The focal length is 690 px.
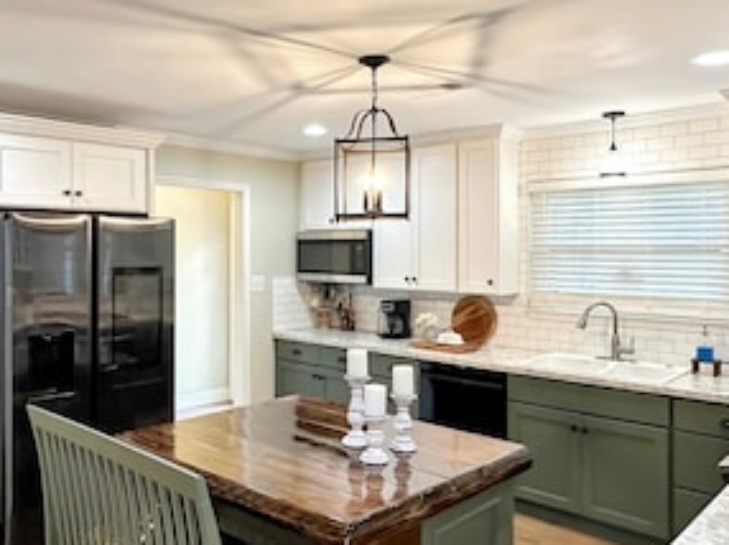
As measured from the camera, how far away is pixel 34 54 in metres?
2.72

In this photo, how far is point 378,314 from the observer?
18.5ft

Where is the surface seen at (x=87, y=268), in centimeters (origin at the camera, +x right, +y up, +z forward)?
(-147, 2, 352)

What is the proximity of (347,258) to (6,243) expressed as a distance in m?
2.68

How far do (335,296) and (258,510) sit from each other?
3.95 m

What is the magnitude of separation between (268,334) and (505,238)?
6.83 feet

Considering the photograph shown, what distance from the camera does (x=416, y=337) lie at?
535 cm

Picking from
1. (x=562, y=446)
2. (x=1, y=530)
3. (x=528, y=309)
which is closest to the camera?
(x=1, y=530)

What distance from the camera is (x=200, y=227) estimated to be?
6.27 metres

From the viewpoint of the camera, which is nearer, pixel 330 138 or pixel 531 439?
pixel 531 439

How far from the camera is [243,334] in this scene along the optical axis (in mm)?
5427

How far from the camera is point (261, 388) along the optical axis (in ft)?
18.2

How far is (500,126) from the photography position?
4.55 metres

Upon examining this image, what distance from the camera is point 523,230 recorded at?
483 centimetres

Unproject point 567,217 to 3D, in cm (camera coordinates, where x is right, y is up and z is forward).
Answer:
(130, 37, 470)

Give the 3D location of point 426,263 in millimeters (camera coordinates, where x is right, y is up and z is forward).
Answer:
(414, 72, 4989)

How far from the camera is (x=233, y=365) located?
5538mm

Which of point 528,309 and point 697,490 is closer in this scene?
point 697,490

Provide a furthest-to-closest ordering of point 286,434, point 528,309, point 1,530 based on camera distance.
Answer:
1. point 528,309
2. point 1,530
3. point 286,434

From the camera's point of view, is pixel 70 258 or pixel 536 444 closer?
pixel 70 258

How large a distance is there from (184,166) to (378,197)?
2.47m

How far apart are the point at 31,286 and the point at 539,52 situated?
101 inches

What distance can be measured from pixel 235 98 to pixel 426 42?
4.26ft
